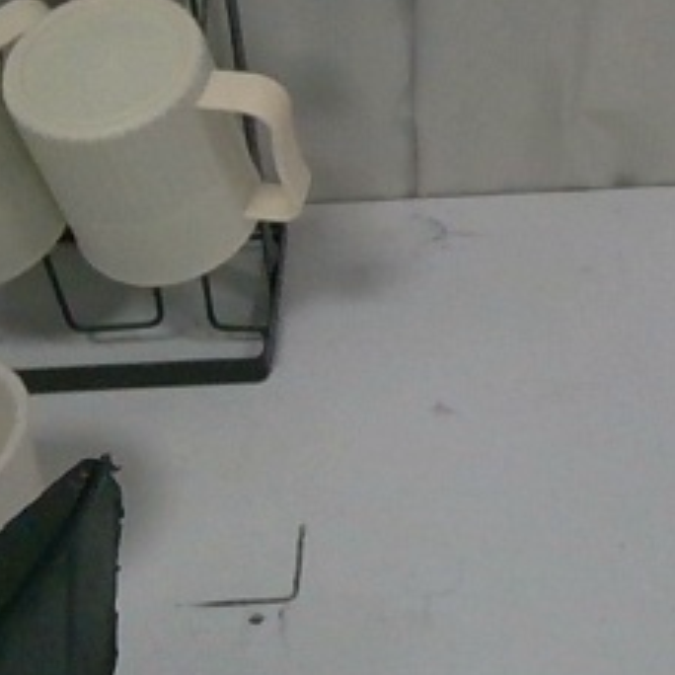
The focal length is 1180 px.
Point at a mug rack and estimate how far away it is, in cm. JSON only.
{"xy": [137, 356], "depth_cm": 53.3}
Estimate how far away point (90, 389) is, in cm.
52.1
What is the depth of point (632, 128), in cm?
62.9
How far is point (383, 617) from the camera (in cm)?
41.0
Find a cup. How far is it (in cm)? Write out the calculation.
Position in the image: (122, 111)
Endpoints: (43, 173), (234, 72)
Span in pixels = sqrt((234 - 43)^2 + (173 - 72)^2) = 216 px
Physical span ≈ 8.0 cm
Distance = focal length * physical span / span in pixels = 1180 * 8.0 / 216 = 43.7 cm
